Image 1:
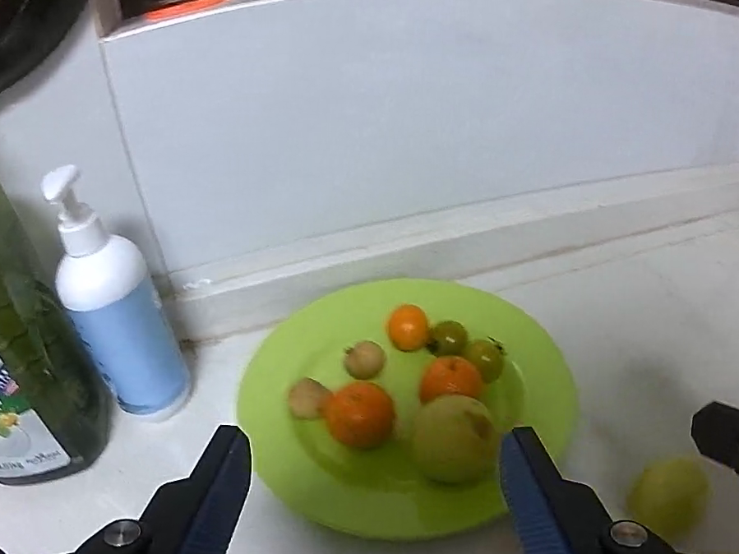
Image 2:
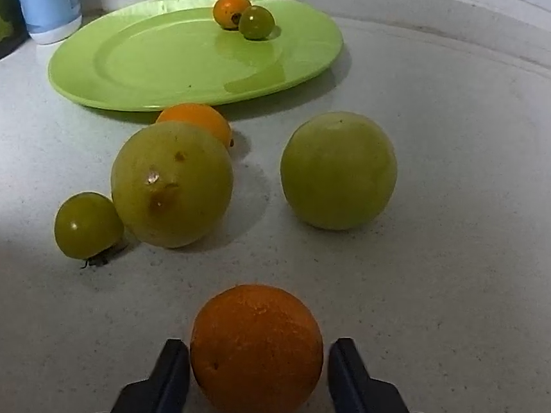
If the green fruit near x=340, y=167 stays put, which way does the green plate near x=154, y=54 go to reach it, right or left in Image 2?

right

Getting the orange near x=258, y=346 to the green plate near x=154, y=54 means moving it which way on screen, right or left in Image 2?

left

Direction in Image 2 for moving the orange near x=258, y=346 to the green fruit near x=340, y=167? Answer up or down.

up

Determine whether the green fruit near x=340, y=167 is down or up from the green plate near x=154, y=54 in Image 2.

down

